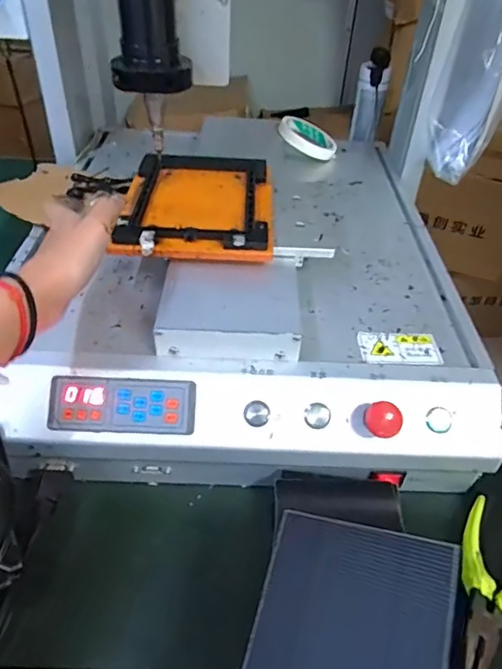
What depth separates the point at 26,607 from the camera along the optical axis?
386mm

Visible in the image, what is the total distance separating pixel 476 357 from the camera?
44.8cm

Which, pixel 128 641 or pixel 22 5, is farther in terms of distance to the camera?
pixel 22 5

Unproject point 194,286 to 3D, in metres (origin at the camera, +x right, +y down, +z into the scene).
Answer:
(-0.050, -0.043, 0.449)

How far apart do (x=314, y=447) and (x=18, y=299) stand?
0.246m

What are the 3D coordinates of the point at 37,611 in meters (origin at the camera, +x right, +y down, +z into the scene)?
(-0.162, 0.211, 0.385)

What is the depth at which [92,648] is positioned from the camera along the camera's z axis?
0.372 m

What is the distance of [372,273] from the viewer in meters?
0.535

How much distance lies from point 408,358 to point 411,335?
0.032 metres

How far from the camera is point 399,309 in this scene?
0.493 m

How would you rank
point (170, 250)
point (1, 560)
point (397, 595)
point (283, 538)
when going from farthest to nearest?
point (170, 250) → point (1, 560) → point (283, 538) → point (397, 595)

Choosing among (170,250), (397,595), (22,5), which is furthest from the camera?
(22,5)

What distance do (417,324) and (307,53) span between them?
186.9cm

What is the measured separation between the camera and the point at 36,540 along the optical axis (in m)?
0.413

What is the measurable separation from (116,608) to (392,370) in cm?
29.0

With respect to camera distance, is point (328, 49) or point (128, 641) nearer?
point (128, 641)

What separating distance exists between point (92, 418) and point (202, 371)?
96mm

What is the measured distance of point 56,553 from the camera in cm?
41.4

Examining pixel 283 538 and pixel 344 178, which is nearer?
pixel 283 538

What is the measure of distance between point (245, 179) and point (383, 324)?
23.9 cm

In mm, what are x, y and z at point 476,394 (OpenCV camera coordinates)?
(185, 49, 416)

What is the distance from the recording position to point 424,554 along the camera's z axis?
26.9 cm

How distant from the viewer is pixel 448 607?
24.9 centimetres
